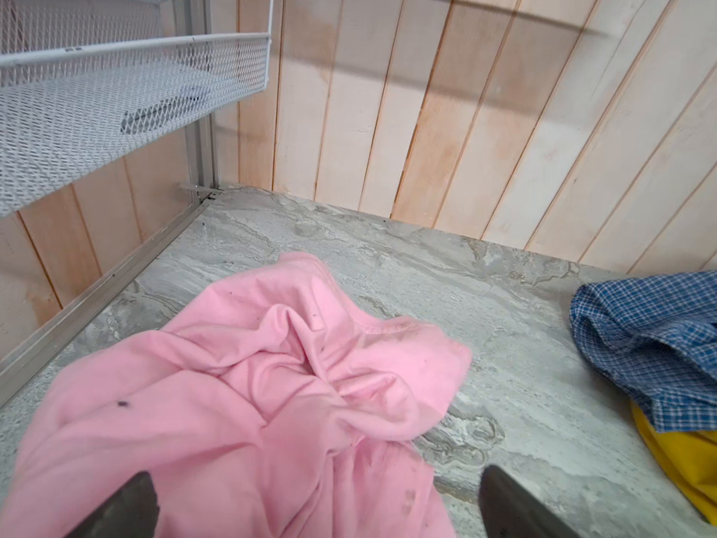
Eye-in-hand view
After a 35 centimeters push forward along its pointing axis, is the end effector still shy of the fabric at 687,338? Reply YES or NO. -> NO.
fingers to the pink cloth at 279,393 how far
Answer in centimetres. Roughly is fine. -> About 11 centimeters.
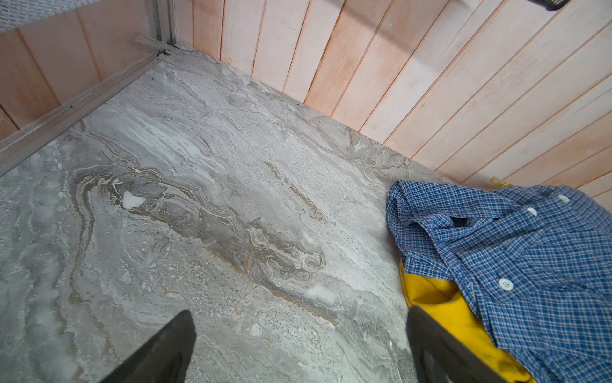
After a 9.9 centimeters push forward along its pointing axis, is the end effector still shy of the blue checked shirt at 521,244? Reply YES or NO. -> YES.
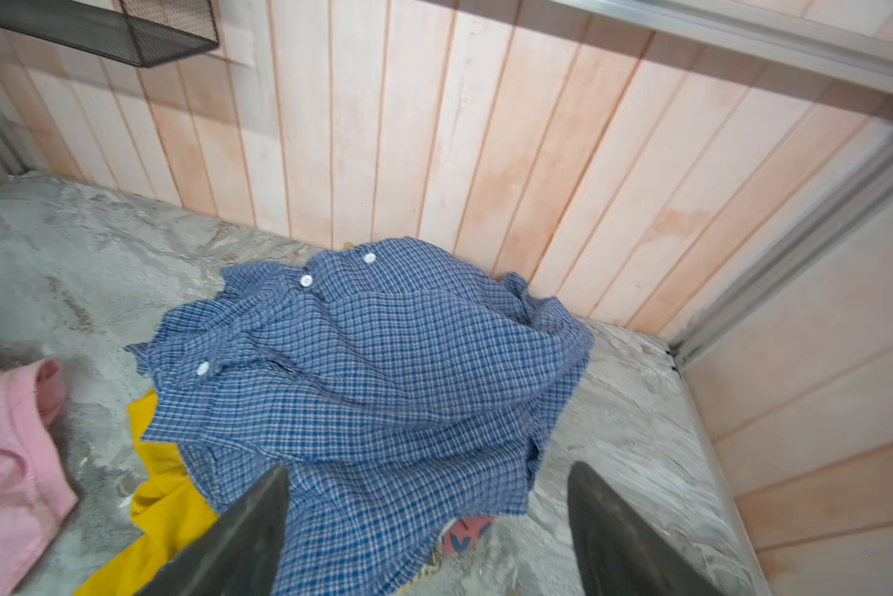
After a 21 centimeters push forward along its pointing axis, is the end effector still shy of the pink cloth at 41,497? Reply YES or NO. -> NO.
